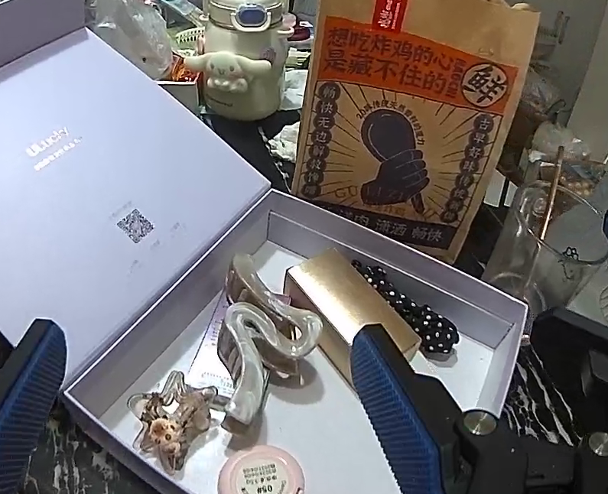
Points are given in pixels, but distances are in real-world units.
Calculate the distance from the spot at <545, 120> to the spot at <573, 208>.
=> Around 60.2 inches.
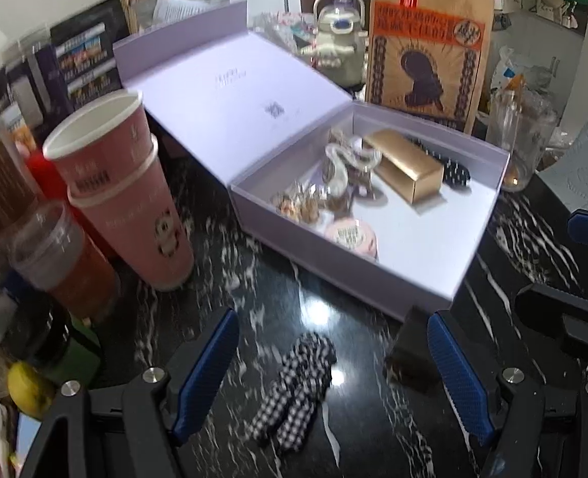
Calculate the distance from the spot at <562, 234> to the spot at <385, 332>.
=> Around 10.0 inches.
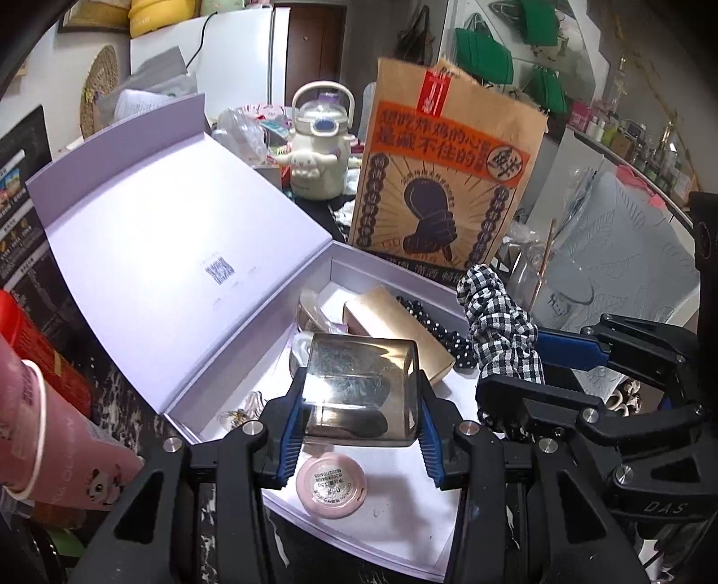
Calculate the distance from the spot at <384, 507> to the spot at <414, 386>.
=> Around 5.4 inches.
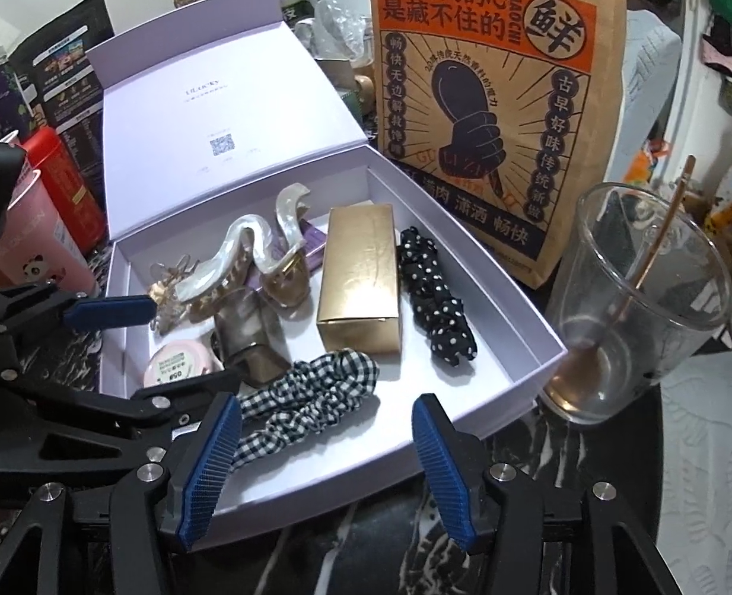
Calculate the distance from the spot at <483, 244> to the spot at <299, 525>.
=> Around 8.5 inches.
